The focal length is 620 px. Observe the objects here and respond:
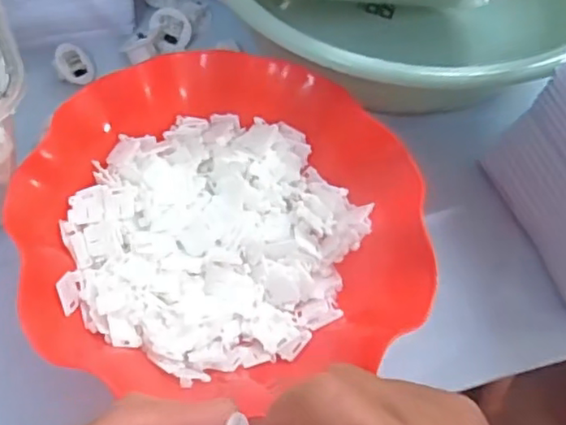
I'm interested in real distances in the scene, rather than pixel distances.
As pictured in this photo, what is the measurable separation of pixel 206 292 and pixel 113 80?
5.60 inches

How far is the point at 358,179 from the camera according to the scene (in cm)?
39.6

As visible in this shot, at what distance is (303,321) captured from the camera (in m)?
0.369

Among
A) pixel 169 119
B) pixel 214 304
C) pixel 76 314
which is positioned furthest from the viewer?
pixel 169 119

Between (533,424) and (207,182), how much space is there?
3.109 feet

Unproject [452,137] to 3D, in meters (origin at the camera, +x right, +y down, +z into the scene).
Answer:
(0.118, -0.054, 0.471)

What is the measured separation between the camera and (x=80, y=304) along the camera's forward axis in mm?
332

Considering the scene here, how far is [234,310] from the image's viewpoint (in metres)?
0.369

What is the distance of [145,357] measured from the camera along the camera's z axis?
33.1 centimetres

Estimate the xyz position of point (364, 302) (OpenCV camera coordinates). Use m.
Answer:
(0.046, 0.053, 0.379)

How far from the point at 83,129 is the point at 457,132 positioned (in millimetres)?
266

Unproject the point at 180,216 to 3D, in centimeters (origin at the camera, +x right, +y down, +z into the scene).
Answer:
(-6.2, 0.3, 37.3)

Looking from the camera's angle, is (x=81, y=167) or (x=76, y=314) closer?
(x=76, y=314)

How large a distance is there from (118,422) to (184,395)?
0.367 feet

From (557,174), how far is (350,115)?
122mm

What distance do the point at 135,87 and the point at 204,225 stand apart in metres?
0.098

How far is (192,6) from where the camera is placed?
48.4cm

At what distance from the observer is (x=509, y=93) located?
0.466 m

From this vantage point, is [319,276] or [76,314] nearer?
[76,314]

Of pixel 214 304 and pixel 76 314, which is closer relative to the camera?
pixel 76 314

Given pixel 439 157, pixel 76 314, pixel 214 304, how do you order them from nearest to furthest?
pixel 76 314 → pixel 214 304 → pixel 439 157

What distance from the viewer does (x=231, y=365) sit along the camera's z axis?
350mm

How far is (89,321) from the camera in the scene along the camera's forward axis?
13.06 inches
